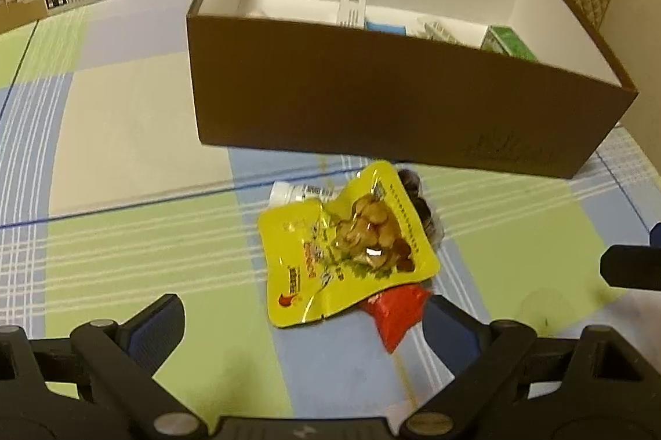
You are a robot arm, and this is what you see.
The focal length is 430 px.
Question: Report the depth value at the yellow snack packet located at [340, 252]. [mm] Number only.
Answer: 259

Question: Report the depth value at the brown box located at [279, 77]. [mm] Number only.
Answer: 275

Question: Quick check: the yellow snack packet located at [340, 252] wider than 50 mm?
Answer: Yes

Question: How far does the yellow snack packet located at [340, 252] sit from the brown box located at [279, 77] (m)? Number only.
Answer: 0.119

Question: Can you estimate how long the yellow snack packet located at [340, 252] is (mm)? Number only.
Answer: 103

